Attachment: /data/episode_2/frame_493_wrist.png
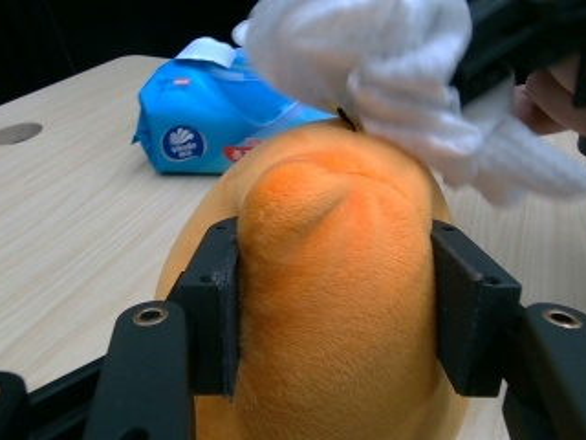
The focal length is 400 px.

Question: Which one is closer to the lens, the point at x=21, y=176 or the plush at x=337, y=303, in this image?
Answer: The plush at x=337, y=303

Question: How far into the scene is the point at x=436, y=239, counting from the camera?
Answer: About 0.087 m

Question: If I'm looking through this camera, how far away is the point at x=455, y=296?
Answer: About 0.077 m

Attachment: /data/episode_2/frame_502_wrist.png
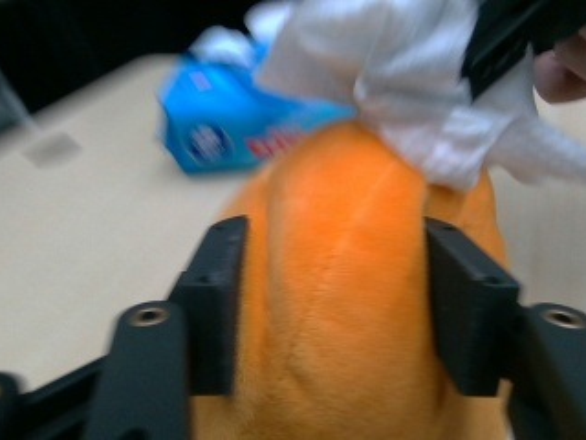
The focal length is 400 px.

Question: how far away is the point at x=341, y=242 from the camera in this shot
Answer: About 0.084 m

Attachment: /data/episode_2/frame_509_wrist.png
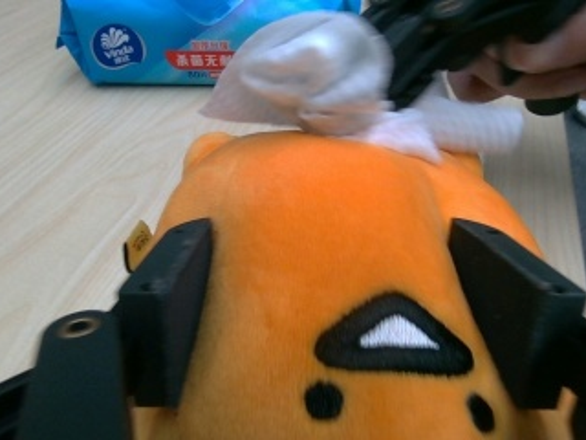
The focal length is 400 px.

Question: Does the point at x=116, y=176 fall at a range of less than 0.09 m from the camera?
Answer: No

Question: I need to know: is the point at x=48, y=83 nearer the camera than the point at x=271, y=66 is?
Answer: No

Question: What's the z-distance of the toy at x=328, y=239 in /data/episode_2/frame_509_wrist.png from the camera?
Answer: About 0.085 m

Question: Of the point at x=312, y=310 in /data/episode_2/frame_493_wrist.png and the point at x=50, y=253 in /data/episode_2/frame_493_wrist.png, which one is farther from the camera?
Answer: The point at x=50, y=253 in /data/episode_2/frame_493_wrist.png

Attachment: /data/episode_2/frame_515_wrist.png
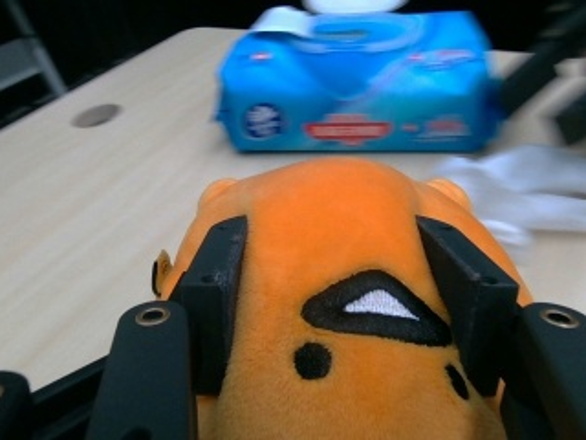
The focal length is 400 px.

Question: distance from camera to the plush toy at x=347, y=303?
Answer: About 0.081 m

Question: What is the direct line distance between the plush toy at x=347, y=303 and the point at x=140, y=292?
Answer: About 0.186 m

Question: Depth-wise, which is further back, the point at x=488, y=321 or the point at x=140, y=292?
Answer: The point at x=140, y=292

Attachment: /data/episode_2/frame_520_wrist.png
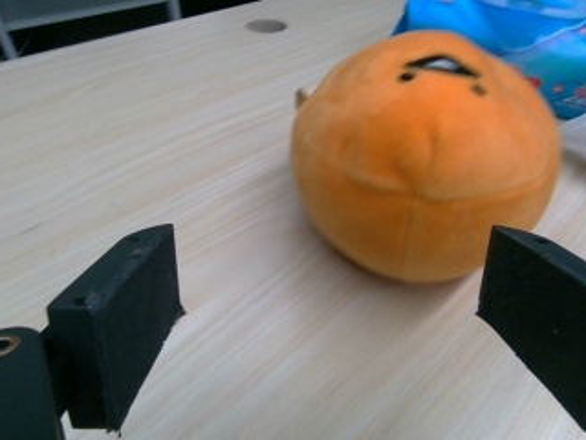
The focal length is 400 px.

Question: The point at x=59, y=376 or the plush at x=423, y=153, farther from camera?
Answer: The plush at x=423, y=153

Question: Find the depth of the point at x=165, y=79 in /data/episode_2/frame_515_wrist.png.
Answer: About 0.461 m

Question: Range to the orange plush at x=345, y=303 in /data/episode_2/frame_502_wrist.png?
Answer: About 0.079 m

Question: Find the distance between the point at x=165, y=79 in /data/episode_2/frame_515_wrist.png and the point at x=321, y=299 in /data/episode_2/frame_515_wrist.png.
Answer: About 0.446 m

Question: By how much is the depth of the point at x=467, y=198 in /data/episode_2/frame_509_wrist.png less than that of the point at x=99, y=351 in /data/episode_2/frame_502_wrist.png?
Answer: 0.104 m

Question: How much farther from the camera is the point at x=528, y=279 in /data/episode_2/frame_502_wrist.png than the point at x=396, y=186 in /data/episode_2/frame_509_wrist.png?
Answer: 0.109 m

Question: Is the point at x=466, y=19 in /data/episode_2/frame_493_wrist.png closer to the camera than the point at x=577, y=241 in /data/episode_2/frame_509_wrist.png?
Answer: Yes

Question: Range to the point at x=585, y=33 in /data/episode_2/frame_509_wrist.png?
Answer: About 0.126 m

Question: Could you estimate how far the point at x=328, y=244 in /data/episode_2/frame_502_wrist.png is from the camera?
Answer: About 0.084 m

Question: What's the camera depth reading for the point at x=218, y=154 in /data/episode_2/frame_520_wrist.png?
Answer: About 0.284 m

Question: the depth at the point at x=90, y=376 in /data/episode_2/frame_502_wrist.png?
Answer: About 0.065 m

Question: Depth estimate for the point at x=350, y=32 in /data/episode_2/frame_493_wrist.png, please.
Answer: About 0.093 m

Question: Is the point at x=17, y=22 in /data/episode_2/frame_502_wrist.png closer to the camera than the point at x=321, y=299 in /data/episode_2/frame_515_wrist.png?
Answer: No

